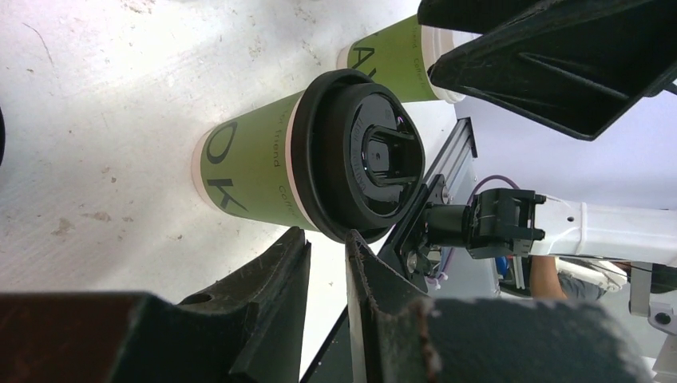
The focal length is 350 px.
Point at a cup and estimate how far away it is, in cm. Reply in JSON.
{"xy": [311, 163], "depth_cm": 14.6}
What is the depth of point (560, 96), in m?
0.16
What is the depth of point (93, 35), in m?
0.18
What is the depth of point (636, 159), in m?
0.60
